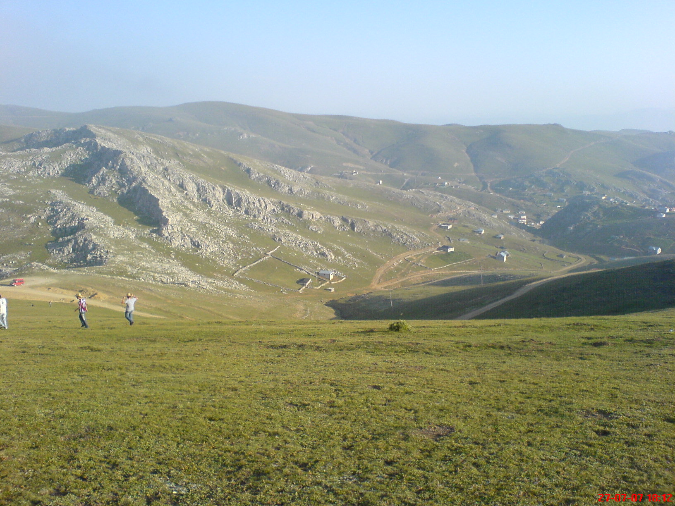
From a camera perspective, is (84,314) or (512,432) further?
(84,314)

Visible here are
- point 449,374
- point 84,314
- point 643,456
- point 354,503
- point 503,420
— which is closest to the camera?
point 354,503

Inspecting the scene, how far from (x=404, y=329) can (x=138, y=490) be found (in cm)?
2386

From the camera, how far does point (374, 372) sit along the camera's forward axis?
1981 cm

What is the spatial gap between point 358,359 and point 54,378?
14.6m

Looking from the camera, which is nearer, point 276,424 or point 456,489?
point 456,489

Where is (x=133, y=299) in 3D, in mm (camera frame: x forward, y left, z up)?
(33219, 17090, -3869)

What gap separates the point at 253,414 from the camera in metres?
14.3

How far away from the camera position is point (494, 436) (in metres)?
12.9

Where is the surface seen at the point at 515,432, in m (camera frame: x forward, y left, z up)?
(13.20, -5.94, -5.98)

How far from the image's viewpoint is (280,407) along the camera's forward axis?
49.2 ft

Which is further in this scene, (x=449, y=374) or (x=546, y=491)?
(x=449, y=374)

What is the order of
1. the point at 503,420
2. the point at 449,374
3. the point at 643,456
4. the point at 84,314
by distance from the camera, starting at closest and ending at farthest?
the point at 643,456 < the point at 503,420 < the point at 449,374 < the point at 84,314

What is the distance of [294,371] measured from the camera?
1975cm

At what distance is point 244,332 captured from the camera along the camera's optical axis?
31125 mm

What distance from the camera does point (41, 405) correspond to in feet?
46.7

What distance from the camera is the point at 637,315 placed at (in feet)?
116

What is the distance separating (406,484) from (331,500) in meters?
2.08

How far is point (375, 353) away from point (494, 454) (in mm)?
12576

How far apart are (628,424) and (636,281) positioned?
44.9 metres

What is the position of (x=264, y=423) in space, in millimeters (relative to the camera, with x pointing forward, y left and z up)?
(13578, 2503, -5865)

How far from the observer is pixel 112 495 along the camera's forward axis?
31.9ft

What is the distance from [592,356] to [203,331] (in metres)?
26.8
